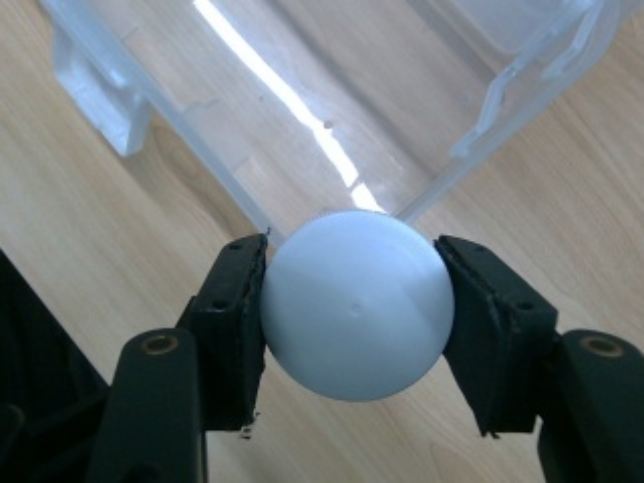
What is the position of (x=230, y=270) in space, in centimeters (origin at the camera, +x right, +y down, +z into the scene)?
(-1.8, 0.6, 8.6)

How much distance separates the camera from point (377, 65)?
0.294 meters

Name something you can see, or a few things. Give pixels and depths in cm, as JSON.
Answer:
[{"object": "counter", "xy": [612, 202], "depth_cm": 28.5}, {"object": "white ball", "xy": [357, 304], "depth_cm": 8.1}, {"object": "box", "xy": [341, 91], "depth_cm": 29.2}]

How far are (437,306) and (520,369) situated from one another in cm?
1.8

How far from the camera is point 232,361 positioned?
73 millimetres

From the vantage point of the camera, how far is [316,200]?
0.287 meters

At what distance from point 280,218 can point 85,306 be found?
14.0cm

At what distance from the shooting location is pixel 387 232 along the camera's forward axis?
8.7 cm

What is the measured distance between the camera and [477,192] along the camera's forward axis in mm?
286

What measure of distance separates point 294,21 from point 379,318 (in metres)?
0.273

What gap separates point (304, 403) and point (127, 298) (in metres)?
0.133

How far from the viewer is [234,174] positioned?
288 mm

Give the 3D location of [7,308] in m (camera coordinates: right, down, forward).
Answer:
(-0.246, 0.053, 0.334)

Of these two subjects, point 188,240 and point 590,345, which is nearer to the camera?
point 590,345

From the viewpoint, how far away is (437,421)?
0.275 m

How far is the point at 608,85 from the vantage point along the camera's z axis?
291mm

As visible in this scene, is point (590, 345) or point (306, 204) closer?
point (590, 345)

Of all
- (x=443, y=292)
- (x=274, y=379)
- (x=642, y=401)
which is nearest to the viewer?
(x=642, y=401)
